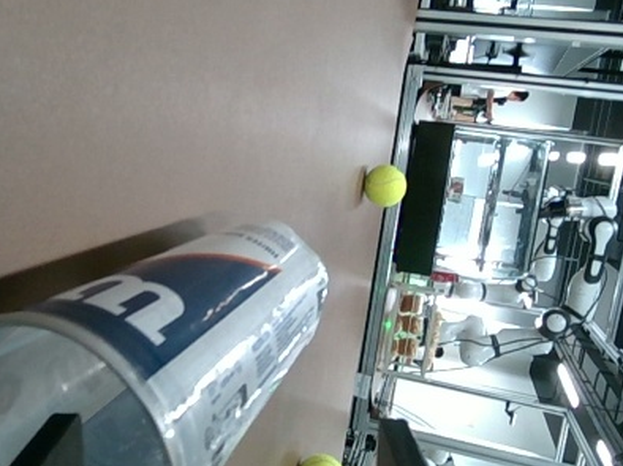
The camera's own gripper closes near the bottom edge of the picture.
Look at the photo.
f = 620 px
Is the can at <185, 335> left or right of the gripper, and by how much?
1.3 centimetres left.
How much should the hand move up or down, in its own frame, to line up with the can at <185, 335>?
3.2 centimetres up.
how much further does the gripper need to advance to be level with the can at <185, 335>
0.9 centimetres.
